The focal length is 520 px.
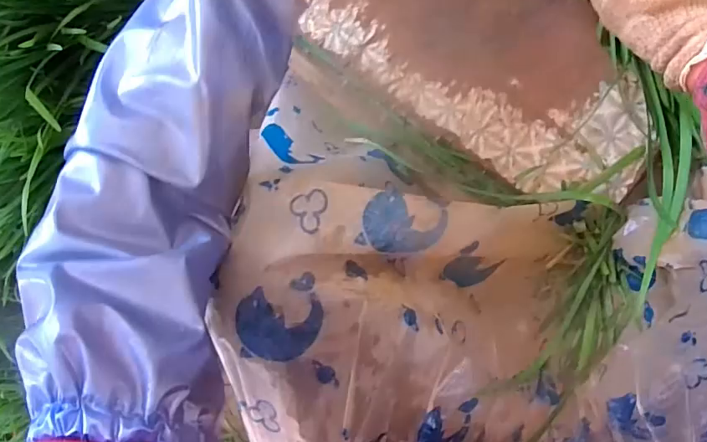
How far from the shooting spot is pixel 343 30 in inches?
16.37

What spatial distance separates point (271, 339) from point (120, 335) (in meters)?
0.105

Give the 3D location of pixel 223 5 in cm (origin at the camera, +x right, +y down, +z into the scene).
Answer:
(-7.8, -11.3, 26.2)

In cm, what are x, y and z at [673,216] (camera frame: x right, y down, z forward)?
(23.6, 0.2, 33.1)

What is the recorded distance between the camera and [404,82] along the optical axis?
414 millimetres

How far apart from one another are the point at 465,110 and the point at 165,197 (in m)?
0.251

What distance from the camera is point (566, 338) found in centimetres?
41.2

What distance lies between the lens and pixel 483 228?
0.336 metres

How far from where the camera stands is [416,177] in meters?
0.480

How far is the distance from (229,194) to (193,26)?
0.099 meters

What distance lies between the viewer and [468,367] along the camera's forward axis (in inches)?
13.35

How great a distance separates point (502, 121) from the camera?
401 mm

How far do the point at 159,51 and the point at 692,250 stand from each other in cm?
35.6

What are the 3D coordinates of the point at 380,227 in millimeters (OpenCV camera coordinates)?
(16, 4, 303)

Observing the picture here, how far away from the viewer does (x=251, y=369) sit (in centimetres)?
30.1

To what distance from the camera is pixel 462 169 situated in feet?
1.544
